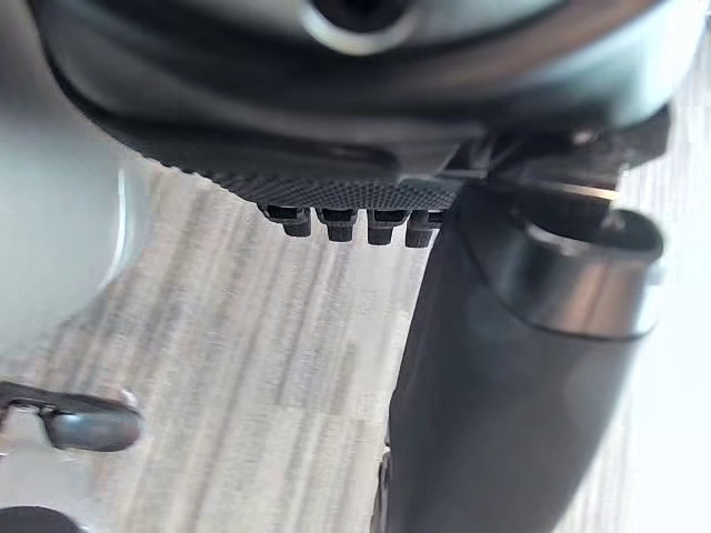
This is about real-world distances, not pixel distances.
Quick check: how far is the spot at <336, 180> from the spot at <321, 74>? Roughly 1.8cm.
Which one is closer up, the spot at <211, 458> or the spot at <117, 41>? The spot at <117, 41>.
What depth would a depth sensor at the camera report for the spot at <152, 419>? Roughly 53.9cm.
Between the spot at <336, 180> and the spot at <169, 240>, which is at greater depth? The spot at <169, 240>.
